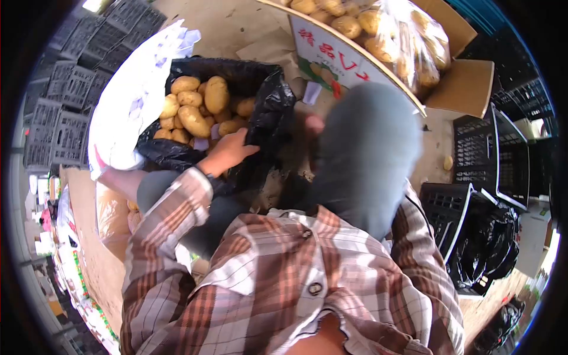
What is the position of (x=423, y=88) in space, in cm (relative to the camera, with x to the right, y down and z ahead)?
(31.0, -22.5, 27.8)

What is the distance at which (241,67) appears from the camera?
0.408 meters

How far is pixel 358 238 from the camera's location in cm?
23.0

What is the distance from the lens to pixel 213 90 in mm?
502

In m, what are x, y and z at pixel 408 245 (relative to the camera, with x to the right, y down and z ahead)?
(0.221, 0.104, 0.266)

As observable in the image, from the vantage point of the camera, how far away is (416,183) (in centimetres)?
60.2

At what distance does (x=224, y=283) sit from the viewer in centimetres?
14.9

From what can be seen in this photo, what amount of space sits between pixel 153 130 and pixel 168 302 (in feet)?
2.071

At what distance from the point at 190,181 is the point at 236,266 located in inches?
7.06

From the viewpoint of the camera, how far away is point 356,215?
0.255 m

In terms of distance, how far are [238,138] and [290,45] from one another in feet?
2.191

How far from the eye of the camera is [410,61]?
0.818 ft

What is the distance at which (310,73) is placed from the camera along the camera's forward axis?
0.613 m

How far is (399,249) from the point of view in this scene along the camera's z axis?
0.917ft

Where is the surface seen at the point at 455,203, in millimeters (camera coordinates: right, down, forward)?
(511, 45, 373)
